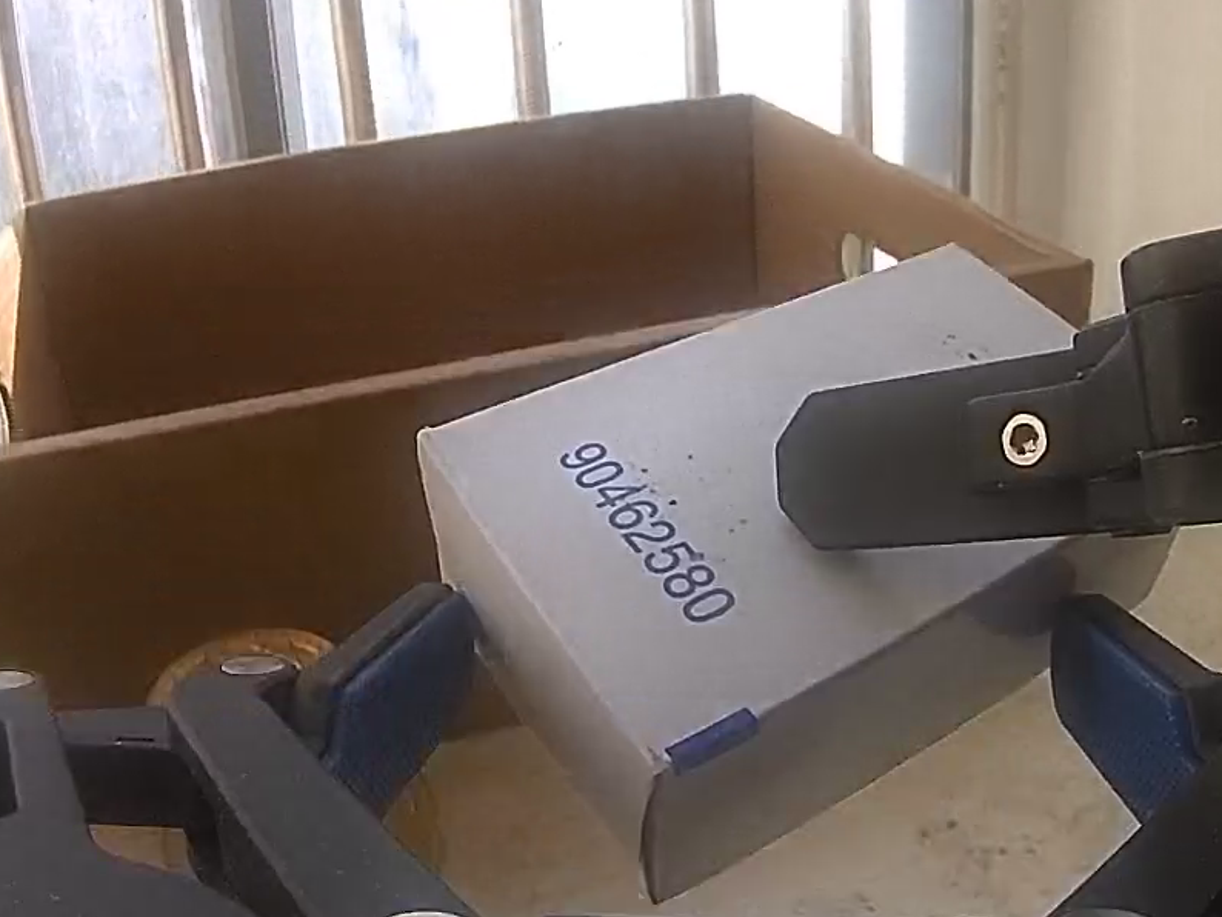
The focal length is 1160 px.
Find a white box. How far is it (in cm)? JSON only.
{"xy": [705, 722], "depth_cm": 11.5}
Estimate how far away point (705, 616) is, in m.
0.124
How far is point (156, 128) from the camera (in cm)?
69.2
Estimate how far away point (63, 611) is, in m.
0.253
